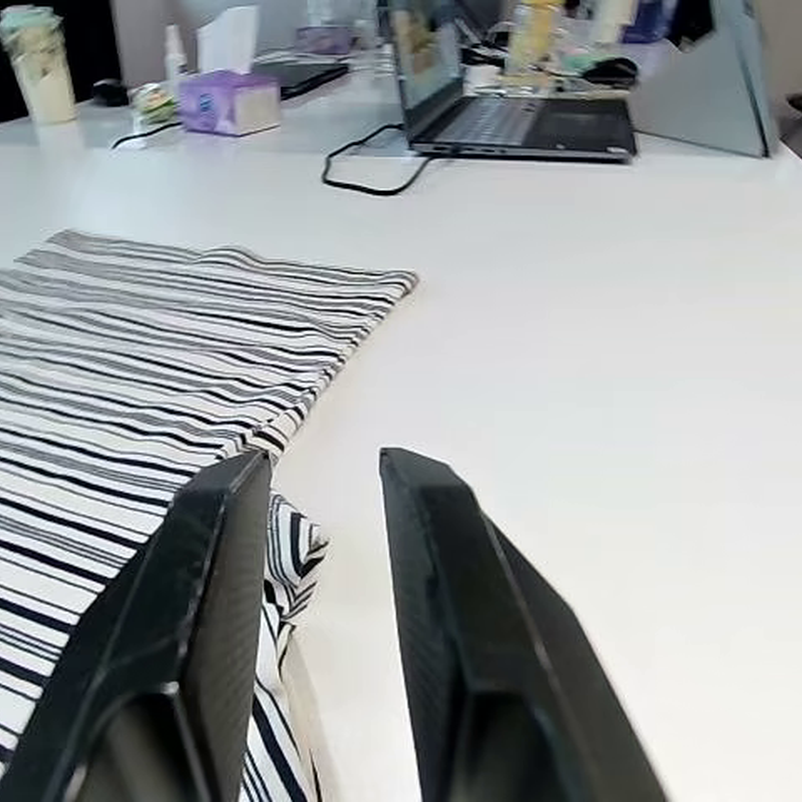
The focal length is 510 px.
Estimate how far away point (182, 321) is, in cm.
33.6
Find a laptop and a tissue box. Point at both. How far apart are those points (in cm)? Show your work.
Laptop: pixel (446, 124), depth ≈ 67.8 cm
Tissue box: pixel (231, 104), depth ≈ 69.8 cm
Offset in the image plane ≈ 29.4 cm
Depth offset = 69.8 - 67.8 = 2.0 cm
Distance = √(offset in the image plane² + depth offset²) = √(29.4² + 2.0²) = 29.5 cm
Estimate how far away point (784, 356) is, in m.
0.280
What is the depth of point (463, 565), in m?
0.065
